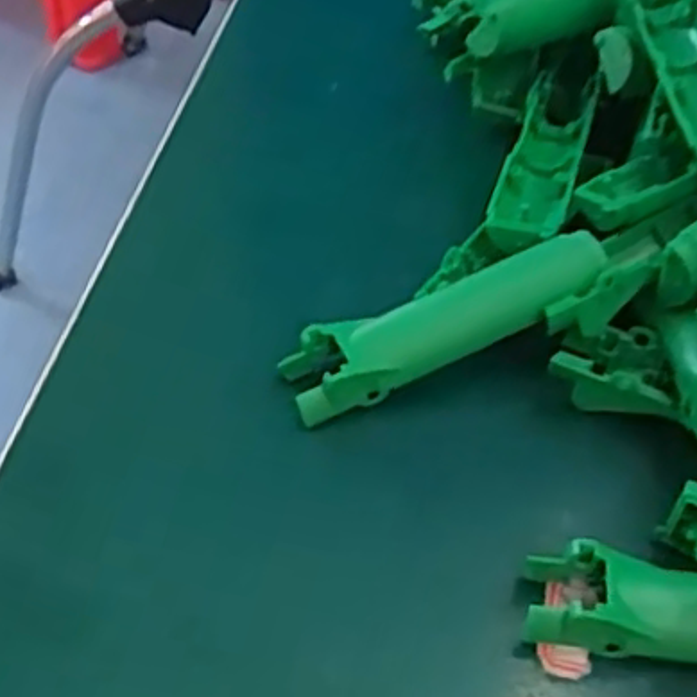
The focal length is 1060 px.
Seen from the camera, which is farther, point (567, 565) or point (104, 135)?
point (104, 135)

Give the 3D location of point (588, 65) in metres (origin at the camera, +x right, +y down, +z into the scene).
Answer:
(0.068, -0.080, 0.309)

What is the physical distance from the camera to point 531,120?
0.300 meters

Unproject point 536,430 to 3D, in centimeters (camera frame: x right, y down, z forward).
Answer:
(4.3, 1.9, 24.2)

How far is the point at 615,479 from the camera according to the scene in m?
0.233

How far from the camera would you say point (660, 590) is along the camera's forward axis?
0.665ft

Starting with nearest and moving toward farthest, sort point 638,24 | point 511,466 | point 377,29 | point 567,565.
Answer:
point 567,565
point 511,466
point 638,24
point 377,29

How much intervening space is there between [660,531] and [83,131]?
4.721 ft

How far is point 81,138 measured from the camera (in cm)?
153.0

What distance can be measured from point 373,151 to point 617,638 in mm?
172

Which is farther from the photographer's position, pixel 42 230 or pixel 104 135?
pixel 104 135

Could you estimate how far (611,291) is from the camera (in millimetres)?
242

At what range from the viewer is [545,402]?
0.809 ft

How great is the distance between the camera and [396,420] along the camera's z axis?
24.3 cm

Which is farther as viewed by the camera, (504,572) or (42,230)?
(42,230)

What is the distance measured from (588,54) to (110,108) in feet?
4.497

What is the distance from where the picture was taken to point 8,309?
1.303 meters

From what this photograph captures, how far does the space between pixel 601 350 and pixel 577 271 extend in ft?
0.063

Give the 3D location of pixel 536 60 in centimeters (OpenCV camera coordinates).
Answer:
(5.4, -8.2, 31.2)

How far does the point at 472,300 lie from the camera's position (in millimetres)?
244

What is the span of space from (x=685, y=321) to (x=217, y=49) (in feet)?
0.632

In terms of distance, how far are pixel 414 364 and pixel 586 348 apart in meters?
0.040

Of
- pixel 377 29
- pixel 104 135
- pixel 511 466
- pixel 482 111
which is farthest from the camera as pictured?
pixel 104 135
